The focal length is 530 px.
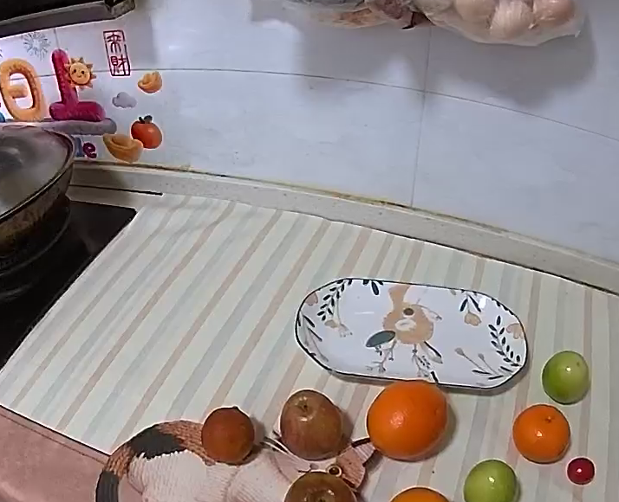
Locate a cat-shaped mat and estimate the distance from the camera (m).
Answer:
(189, 484), 0.488 m

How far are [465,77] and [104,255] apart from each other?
22.70 inches

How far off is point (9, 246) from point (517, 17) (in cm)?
69.3

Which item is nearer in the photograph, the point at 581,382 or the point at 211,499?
the point at 211,499

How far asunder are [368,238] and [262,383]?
12.00 inches

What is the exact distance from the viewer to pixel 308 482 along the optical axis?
0.434 meters

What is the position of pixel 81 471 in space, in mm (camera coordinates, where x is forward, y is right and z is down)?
(499, -250, 225)

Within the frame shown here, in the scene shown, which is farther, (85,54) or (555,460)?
(85,54)

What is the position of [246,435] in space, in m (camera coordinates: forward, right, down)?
(0.491, -0.062, 0.178)

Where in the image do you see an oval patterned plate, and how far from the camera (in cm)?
(409, 333), 63.4 cm

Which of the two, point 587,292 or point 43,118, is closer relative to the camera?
point 587,292

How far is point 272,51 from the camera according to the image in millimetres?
704

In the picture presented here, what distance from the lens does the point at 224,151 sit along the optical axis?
0.839 m

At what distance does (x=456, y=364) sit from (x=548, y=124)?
332mm

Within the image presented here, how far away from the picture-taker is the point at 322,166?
794mm

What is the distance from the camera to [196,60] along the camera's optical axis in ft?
2.449

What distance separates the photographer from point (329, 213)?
0.829 m

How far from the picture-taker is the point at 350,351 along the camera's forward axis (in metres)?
0.613

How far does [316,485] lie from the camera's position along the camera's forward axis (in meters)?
0.430
